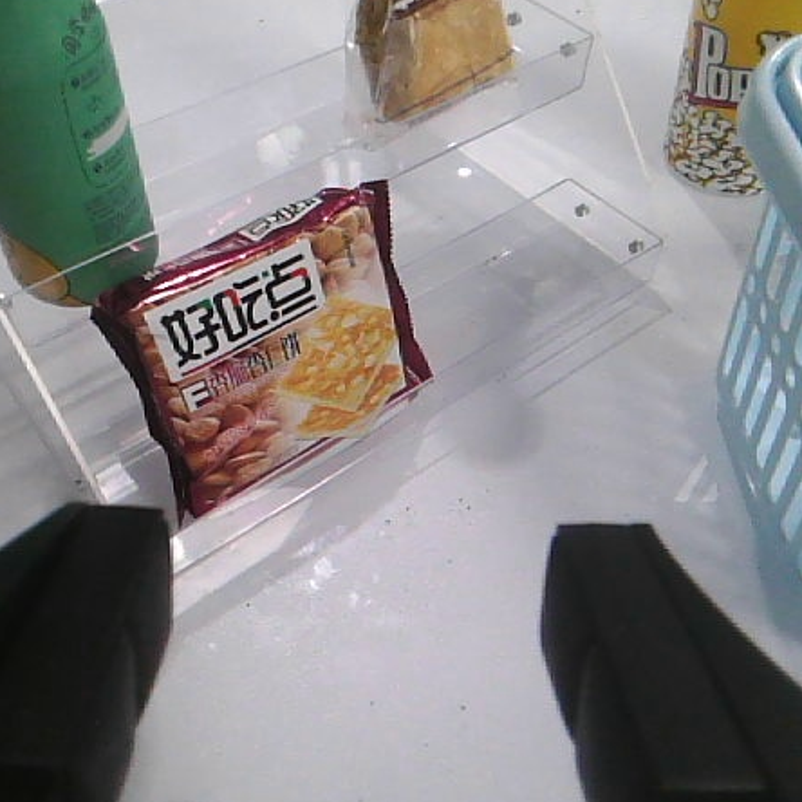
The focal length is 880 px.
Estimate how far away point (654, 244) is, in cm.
56.4
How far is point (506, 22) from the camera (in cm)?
47.5
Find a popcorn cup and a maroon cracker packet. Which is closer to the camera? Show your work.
Popcorn cup: at (741, 13), depth ≈ 50.9 cm
Maroon cracker packet: at (268, 345), depth ≈ 39.4 cm
Comparison: 39.4 < 50.9
Closer: maroon cracker packet
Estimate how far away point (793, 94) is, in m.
0.339
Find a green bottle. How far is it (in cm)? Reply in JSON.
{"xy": [15, 47], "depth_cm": 30.6}
